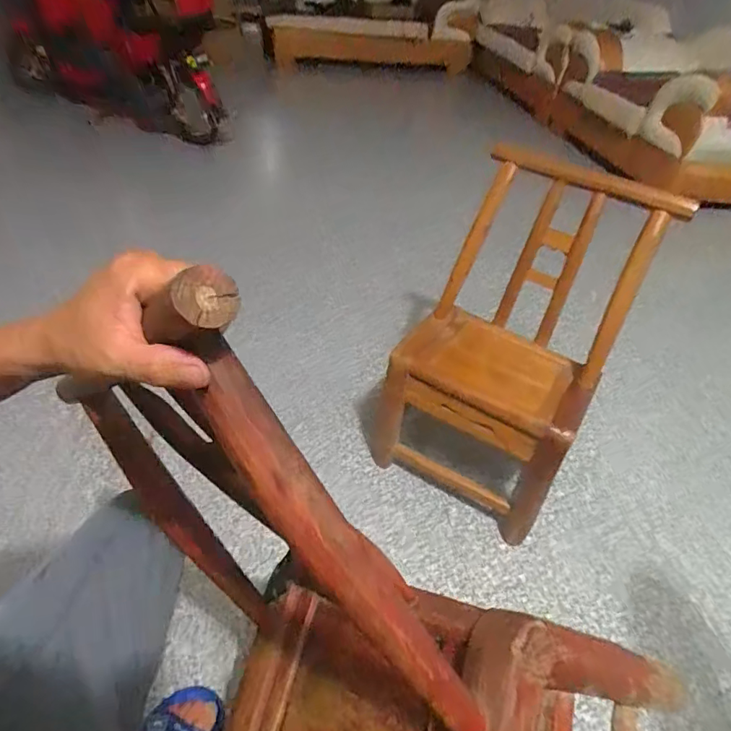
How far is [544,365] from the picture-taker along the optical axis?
1.008 metres

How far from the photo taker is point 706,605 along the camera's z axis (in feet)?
3.078

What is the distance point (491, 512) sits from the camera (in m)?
1.058

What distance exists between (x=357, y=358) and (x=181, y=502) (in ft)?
2.863

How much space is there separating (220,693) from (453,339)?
2.453 ft

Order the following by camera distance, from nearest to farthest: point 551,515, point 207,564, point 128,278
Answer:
point 128,278 → point 207,564 → point 551,515

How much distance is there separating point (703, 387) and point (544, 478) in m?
0.893

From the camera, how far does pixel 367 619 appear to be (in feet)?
1.041

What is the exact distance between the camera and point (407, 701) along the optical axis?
44.9 centimetres

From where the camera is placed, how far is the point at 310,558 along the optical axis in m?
0.300

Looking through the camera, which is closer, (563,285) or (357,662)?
(357,662)

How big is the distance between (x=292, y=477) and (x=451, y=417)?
2.286 ft

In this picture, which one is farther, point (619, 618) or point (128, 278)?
point (619, 618)

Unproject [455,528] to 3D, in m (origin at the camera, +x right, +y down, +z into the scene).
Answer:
(0.186, 0.337, 1.028)

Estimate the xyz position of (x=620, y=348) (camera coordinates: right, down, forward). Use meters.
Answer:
(0.772, -0.051, 1.508)

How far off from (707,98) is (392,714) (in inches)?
105.88

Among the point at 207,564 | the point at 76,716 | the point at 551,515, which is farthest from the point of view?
the point at 551,515

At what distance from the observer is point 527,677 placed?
37.1 cm

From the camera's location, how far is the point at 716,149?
7.179 feet

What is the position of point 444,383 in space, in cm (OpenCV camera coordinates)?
(15.0, 3.5, 94.2)

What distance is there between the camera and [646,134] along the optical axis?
2345 millimetres

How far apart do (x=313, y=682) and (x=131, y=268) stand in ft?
1.599
